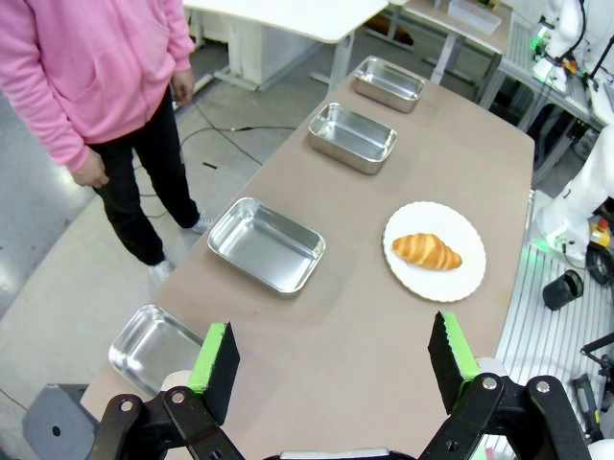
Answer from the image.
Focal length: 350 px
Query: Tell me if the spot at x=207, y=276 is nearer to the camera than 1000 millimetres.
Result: yes
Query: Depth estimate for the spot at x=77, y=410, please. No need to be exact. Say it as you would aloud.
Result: eight hundred one millimetres
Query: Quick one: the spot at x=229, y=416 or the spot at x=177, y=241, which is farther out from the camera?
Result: the spot at x=177, y=241
